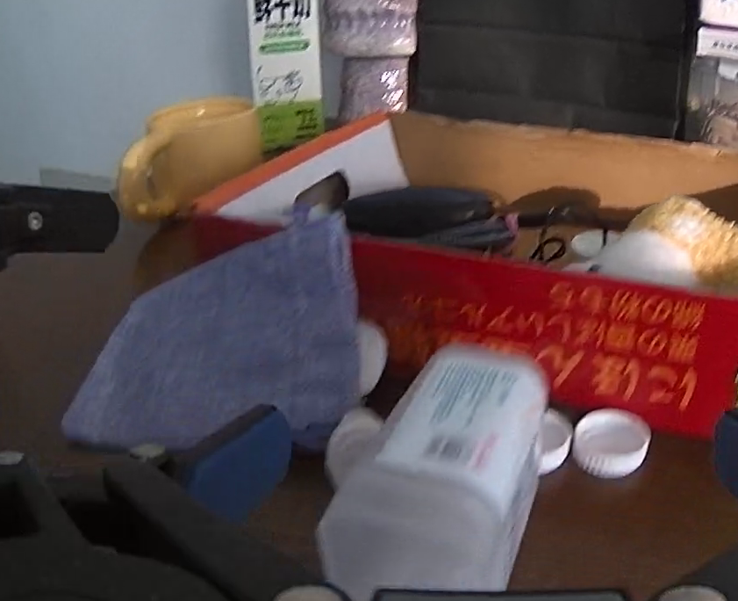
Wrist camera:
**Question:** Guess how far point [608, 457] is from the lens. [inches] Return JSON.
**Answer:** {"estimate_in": 9.1}

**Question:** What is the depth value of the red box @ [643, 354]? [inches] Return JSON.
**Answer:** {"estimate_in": 9.3}

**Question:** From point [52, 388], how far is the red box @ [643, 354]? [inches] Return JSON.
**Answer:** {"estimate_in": 11.1}

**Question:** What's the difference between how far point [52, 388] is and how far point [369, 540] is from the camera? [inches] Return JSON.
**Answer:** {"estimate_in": 6.3}

